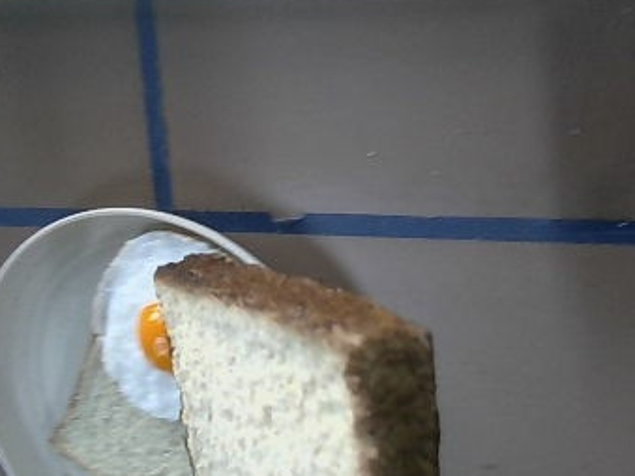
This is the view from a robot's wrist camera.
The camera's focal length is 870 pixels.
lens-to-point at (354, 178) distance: 0.378 m
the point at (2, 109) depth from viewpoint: 0.434 m
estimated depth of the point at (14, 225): 0.449 m
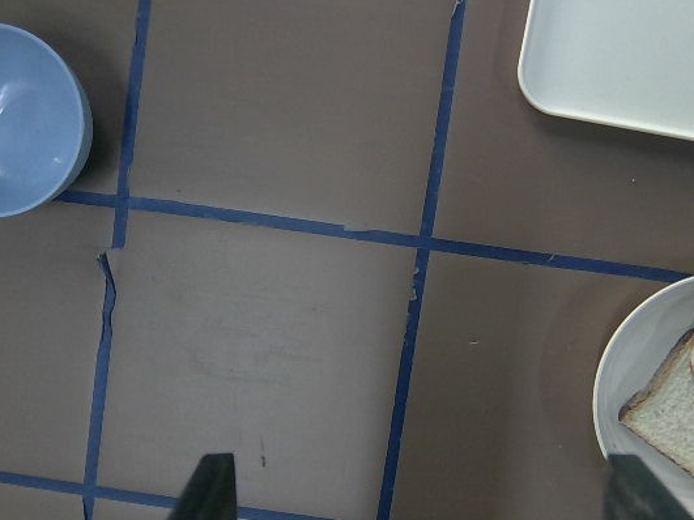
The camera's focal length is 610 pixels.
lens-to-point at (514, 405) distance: 0.485 m
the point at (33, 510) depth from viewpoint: 0.509 m
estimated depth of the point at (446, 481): 0.492 m
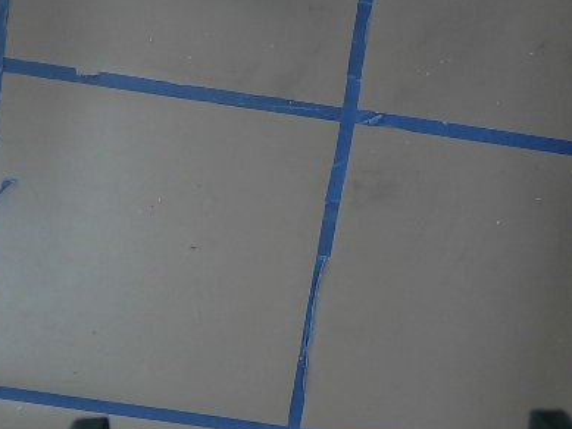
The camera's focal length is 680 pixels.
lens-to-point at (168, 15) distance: 0.458 m
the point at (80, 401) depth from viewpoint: 0.509 m
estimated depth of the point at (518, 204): 0.492 m
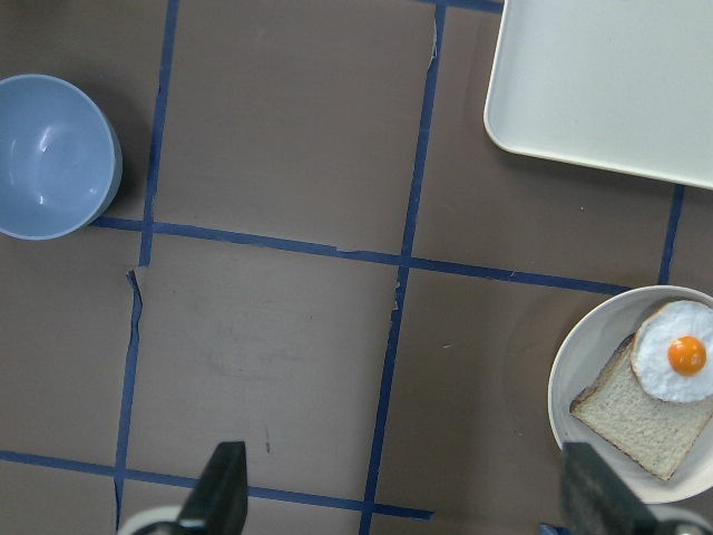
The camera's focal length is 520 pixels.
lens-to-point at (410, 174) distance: 0.476 m
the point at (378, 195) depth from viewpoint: 0.477 m
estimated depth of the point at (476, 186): 0.476 m
